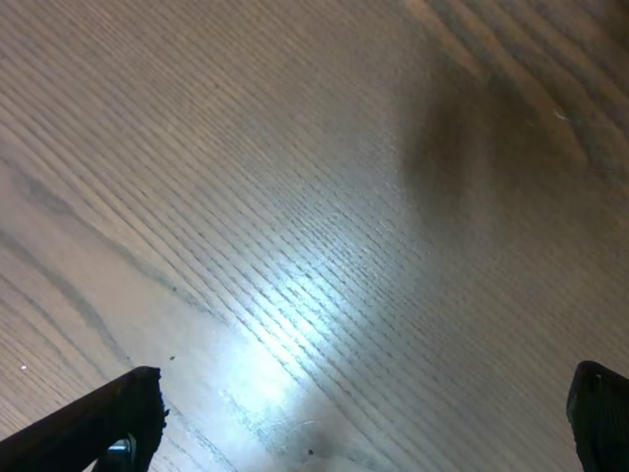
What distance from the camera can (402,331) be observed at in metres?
0.216

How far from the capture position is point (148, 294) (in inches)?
9.89

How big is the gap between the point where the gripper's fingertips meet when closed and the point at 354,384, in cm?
14.1

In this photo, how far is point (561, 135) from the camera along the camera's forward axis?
0.183 metres

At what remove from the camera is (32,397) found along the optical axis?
0.287 metres

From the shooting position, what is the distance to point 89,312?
0.866 ft

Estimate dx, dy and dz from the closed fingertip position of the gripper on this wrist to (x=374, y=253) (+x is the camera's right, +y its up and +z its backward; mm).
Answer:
(22, 25, -119)

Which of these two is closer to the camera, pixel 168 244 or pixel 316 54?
pixel 316 54

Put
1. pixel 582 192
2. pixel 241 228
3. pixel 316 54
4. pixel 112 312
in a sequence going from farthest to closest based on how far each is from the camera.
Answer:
pixel 112 312 > pixel 241 228 > pixel 316 54 > pixel 582 192

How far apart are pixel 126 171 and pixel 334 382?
16.1 cm

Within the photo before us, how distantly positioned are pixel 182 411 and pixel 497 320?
0.187 metres

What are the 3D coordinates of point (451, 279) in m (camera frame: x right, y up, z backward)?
(0.068, -0.022, -0.205)

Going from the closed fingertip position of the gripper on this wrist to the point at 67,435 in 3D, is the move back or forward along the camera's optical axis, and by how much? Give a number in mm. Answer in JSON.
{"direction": "back", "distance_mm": 25}

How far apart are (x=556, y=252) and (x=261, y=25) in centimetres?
17.9

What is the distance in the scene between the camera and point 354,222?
0.214 meters

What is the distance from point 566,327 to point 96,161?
26.1 centimetres

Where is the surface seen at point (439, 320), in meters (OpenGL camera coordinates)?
(0.063, -0.043, -0.210)

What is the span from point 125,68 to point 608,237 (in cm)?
25.6

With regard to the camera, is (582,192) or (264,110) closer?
(582,192)

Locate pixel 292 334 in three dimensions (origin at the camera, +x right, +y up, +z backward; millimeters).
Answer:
(-11, -53, -232)

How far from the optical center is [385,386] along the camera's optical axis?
0.731 feet

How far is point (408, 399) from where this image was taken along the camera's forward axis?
0.724 ft

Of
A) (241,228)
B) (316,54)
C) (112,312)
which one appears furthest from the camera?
(112,312)

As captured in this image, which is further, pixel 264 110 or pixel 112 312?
pixel 112 312

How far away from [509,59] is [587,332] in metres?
0.134

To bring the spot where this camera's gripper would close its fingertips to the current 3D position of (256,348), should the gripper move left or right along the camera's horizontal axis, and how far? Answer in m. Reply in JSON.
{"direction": "left", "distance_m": 0.040}

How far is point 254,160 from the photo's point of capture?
222 millimetres
